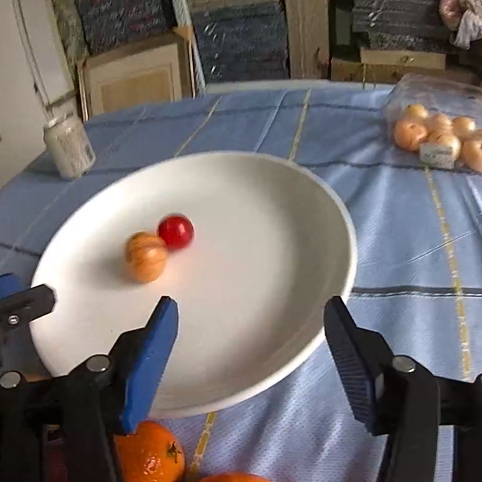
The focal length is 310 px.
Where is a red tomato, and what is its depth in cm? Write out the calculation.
Location: (177, 231)
Edges: (165, 217), (187, 245)
Size in pixels = √((187 − 165)² + (245 − 217)²) = 36 px
Physical size ≈ 2.8 cm
Depth = focal length × physical size ÷ size in pixels = 310 × 2.8 ÷ 36 = 24.1 cm
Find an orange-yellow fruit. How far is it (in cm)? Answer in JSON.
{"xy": [151, 456], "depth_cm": 11.3}
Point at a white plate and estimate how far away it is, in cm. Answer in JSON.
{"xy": [273, 247], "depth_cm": 24.6}
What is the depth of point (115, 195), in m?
0.30
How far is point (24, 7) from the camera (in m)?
0.88
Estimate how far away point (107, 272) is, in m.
0.25
